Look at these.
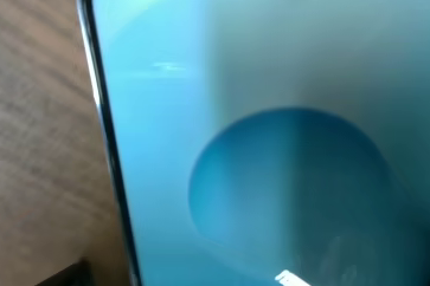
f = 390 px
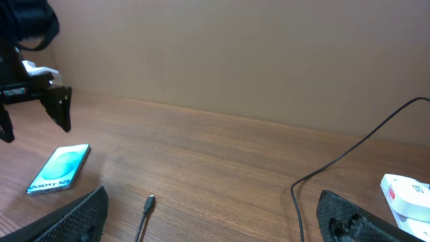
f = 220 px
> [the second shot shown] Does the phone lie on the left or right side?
Left.
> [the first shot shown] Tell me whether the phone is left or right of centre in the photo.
Right.
